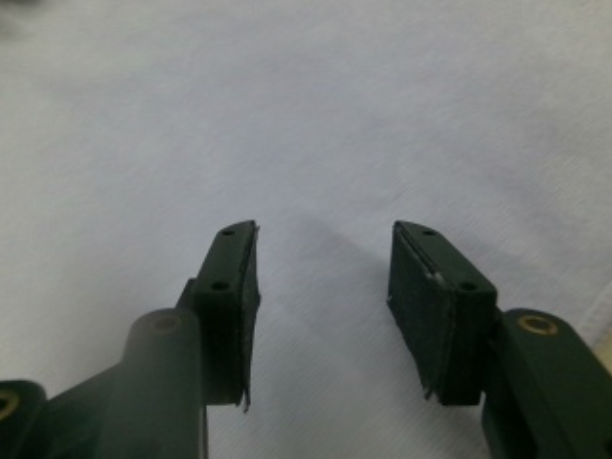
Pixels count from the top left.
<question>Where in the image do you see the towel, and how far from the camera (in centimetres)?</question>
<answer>column 314, row 115, 18 centimetres</answer>
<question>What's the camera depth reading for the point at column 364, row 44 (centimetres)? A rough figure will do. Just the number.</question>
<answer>19</answer>
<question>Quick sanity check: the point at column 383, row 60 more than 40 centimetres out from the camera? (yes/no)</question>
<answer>No</answer>
